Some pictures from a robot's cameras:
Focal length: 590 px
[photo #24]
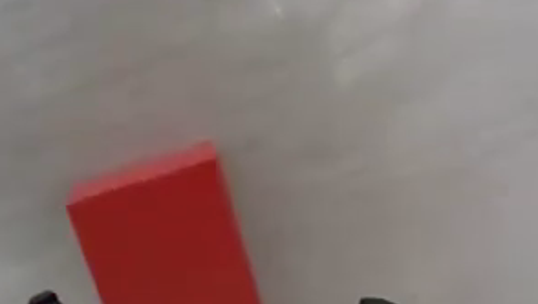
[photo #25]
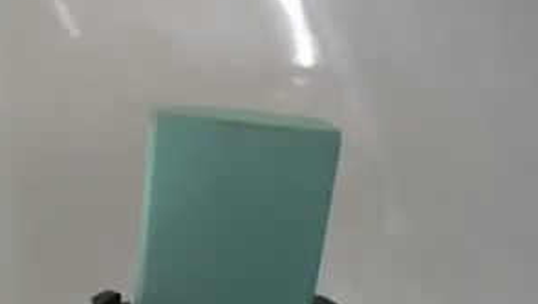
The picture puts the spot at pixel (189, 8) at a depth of 19.0 centimeters.
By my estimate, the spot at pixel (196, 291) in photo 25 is 9.4 centimeters from the camera.
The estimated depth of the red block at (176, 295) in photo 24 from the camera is 11.1 centimeters.
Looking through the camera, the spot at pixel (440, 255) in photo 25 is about 20.2 centimeters away.
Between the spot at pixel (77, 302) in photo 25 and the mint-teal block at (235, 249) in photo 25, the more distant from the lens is the spot at pixel (77, 302) in photo 25.
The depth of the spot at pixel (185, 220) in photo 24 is 10.9 centimeters.
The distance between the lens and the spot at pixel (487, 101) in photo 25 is 20.0 centimeters.
